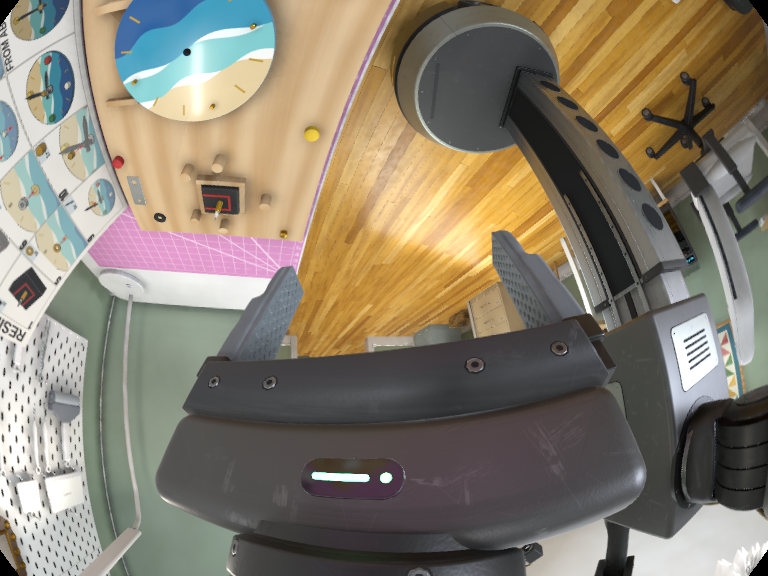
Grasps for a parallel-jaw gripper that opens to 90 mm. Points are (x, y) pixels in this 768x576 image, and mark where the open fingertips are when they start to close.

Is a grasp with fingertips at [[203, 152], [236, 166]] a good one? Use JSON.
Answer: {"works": true}

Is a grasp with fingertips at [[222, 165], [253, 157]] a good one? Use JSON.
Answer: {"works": false, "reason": "finger_hits_object"}

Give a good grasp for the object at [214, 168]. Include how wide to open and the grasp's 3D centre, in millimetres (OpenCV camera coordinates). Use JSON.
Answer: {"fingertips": [[207, 155], [232, 164]], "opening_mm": 37, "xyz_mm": [-208, -163, 289]}

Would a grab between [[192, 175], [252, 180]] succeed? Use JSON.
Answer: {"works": false, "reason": "blocked"}

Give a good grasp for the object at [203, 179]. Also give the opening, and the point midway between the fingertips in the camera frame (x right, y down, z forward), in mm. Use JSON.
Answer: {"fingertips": [[194, 194], [246, 204]], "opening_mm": 82, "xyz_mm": [-232, -126, 338]}

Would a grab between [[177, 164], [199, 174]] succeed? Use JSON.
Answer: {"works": true}

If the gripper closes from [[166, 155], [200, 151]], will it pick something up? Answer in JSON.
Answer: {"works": false, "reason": "misses"}

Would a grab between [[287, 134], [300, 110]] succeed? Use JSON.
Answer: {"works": false, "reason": "misses"}

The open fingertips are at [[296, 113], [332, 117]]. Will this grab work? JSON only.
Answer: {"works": false, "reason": "misses"}

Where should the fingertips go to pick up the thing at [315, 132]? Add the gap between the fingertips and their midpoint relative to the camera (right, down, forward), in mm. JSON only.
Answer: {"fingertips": [[295, 130], [329, 133]], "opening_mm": 41, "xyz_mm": [-84, -183, 286]}

